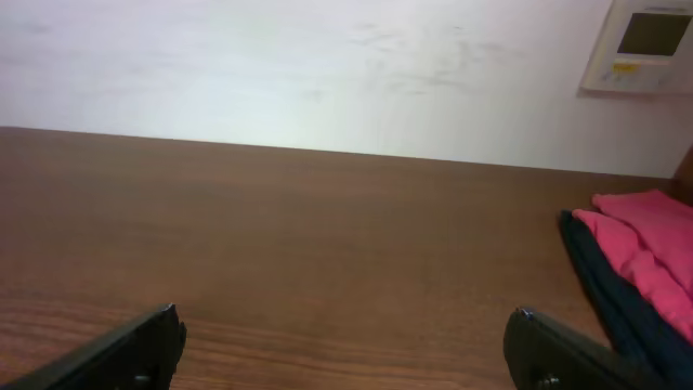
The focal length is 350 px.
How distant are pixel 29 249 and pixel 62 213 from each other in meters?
0.069

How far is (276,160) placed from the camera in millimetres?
582

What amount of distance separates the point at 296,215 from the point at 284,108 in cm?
23.3

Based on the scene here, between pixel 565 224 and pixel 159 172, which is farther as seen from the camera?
pixel 159 172

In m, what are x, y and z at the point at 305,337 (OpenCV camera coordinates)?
(-0.031, 0.118, 0.288)

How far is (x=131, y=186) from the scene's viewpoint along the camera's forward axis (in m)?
0.482

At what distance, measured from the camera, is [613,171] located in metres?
0.610

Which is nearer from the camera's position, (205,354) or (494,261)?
(205,354)

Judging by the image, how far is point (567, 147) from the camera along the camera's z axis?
594 mm

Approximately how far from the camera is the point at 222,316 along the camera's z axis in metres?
0.301

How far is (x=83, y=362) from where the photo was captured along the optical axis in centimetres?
6.1

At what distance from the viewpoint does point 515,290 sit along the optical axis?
1.142 ft

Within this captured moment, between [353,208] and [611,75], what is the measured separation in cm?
43.9

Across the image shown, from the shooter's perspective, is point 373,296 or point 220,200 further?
point 220,200

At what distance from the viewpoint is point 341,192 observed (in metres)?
0.502

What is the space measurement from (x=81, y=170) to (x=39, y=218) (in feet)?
0.413

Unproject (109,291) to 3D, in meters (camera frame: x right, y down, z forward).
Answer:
(-0.213, 0.089, 0.318)

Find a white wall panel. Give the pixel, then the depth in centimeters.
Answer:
(619, 81), 52.5 centimeters
